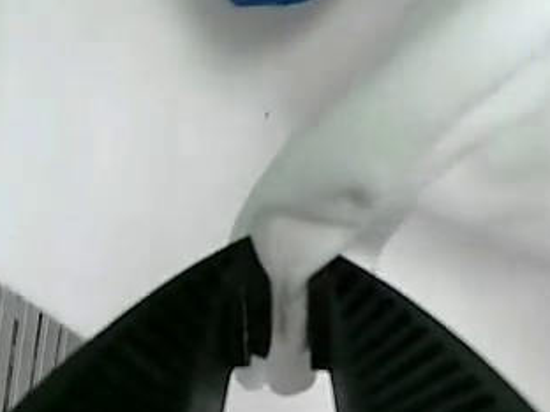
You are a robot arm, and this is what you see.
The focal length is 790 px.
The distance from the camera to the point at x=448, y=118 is 14.8 centimetres.
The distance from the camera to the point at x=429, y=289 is 19.4 centimetres.
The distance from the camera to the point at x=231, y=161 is 22.4 centimetres.
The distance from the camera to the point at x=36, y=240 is 27.9 centimetres.
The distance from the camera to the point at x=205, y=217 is 23.3 centimetres.
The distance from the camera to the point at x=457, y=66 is 14.6 centimetres.
